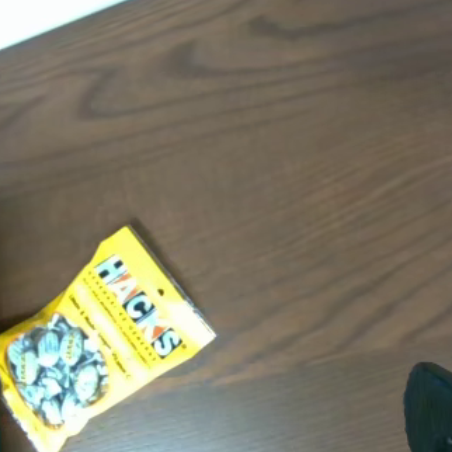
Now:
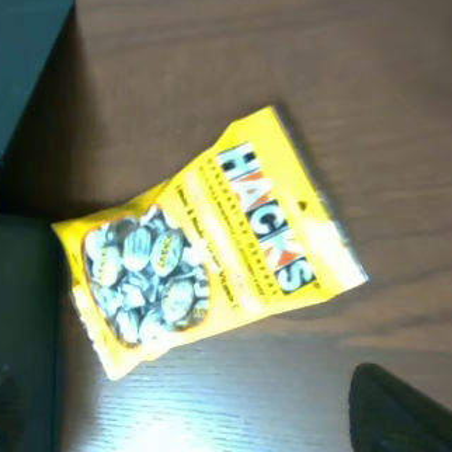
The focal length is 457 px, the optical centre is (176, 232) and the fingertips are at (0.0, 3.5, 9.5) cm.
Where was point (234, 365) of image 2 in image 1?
[140, 422]
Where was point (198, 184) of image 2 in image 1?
[84, 291]
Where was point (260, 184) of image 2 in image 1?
[129, 282]
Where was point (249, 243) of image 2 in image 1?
[128, 326]
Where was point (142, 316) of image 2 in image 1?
[61, 401]
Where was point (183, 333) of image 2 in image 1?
[94, 406]
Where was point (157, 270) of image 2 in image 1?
[67, 361]
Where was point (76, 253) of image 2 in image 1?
[1, 362]
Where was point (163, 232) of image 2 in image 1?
[67, 331]
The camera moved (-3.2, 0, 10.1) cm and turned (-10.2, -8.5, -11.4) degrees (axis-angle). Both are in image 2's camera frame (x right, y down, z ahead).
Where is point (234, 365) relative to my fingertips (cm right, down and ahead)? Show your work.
Same point in image 1: (140, 422)
Lens distortion: small
Without the rotation = (140, 422) rotated by (10.2, 8.5, 11.4) degrees = (181, 328)
Shift in x = 181 - 234 = -53 px
Pixels from centre = 181 - 176 = 5 px
Depth = (focal length × move right - pixels from centre × move ahead) / shift = (457 × (-3.2) - 5 × 10.1) / (-53) = (-1462.4 - 50.5) / (-53) = -1512.9 / (-53) = 28.5 cm
Right of the camera = (x - centre x) × depth / focal length = (234 - 176) × 28.5 / 457 = 3.6 cm
Down from the camera = (y - centre y) × depth / focal length = (365 - 232) × 28.5 / 457 = 8.3 cm
Offset = (right, down, depth) - fingertips = (3.6, 8.3, 28.5) - (0.0, 3.5, 9.5) = (3.6, 4.8, 19.0) cm
Between the fingers? no
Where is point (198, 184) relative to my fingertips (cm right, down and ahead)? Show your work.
Same point in image 1: (84, 291)
Lens distortion: small
Without the rotation = (84, 291) rotated by (10.2, 8.5, 11.4) degrees = (151, 197)
Shift in x = 151 - 198 = -47 px
Pixels from centre = 151 - 176 = -25 px
Depth = (focal length × move right - pixels from centre × move ahead) / shift = (457 × (-3.2) - (-25) × 10.1) / (-47) = (-1462.4 - (-252.5)) / (-47) = -1209.9 / (-47) = 25.7 cm
Right of the camera = (x - centre x) × depth / focal length = (198 - 176) × 25.7 / 457 = 1.2 cm
Down from the camera = (y - centre y) × depth / focal length = (184 - 232) × 25.7 / 457 = -2.7 cm
Offset = (right, down, depth) - fingertips = (1.2, -2.7, 25.7) - (0.0, 3.5, 9.5) = (1.2, -6.2, 16.2) cm
Between the fingers? no
